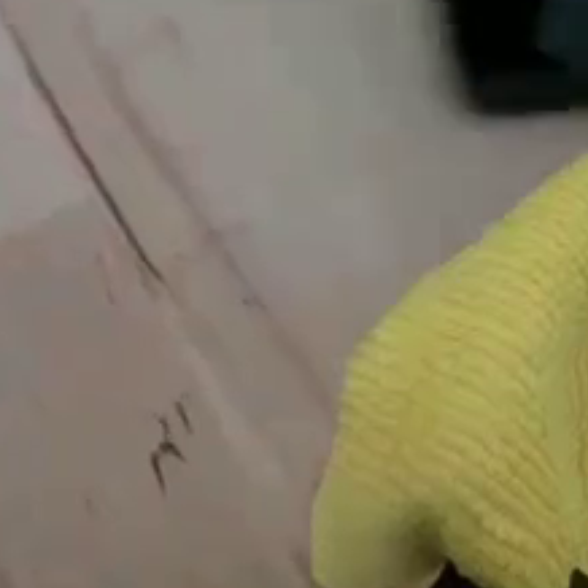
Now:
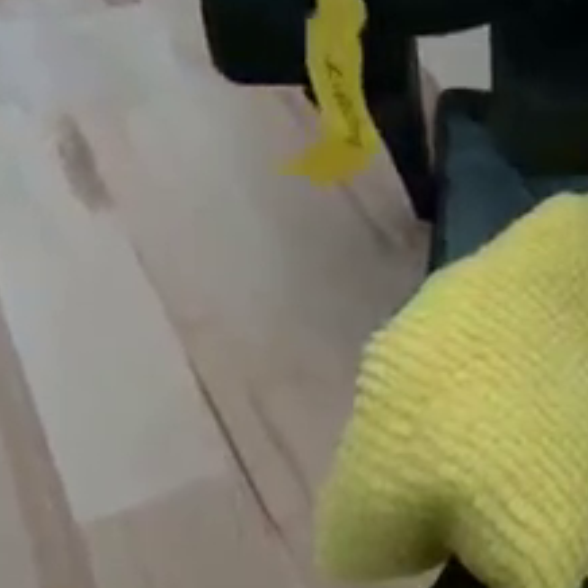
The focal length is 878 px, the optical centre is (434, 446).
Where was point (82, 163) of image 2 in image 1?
out of view
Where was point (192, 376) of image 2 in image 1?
[15, 50]
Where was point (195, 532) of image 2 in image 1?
[43, 291]
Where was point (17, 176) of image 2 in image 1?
out of view
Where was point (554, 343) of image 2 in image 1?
moved
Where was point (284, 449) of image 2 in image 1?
[160, 154]
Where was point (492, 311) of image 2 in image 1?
moved
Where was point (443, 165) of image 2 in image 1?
moved
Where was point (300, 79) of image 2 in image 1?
moved
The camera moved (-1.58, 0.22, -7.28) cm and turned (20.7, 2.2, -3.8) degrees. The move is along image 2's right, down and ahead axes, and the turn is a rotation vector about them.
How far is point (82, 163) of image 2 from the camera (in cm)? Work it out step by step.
Same point in image 1: out of view, so can't triangulate
Estimated depth ≈ 30.5 cm
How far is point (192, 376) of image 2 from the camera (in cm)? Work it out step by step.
Same point in image 1: (15, 50)
Lens distortion: small
Without the rotation = (15, 50) rotated by (-20.7, -2.2, 3.8) degrees = (29, 362)
Shift in x = 29 − 192 = -163 px
Pixels from centre = 29 − 434 = -405 px
Depth = (focal length × move right − pixels from centre × move ahead) / shift = (878 × (-1.58) − (-405) × (-7.28)) / (-163) = (-1387.24 − 2948.4) / (-163) = -4335.64 / (-163) = 26.6 cm
